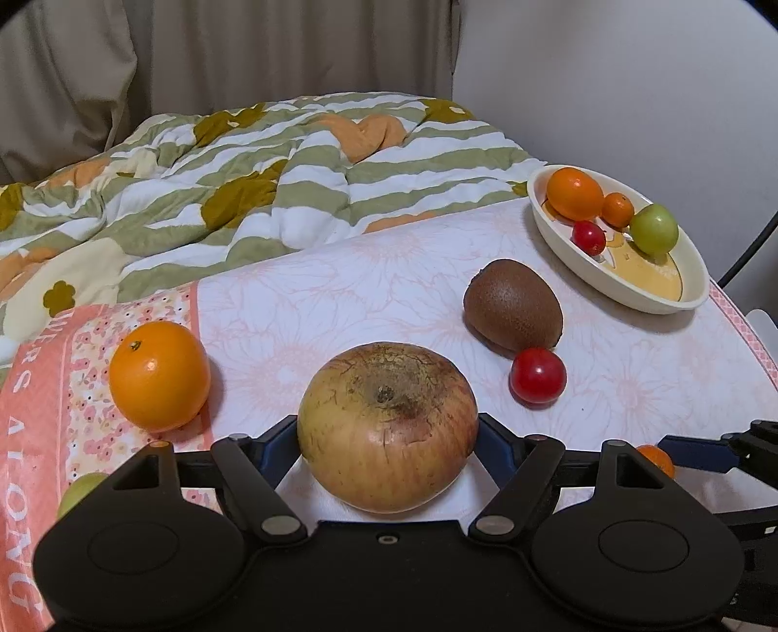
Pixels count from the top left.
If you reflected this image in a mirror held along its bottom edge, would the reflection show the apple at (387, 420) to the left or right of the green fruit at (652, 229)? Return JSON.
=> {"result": "left"}
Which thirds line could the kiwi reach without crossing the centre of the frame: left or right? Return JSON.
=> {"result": "right"}
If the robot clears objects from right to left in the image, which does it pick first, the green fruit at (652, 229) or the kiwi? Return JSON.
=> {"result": "the green fruit"}
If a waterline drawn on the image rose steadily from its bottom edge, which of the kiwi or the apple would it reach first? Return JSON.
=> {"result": "the apple"}
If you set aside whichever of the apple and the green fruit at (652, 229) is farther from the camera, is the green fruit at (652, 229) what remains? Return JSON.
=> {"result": "no"}
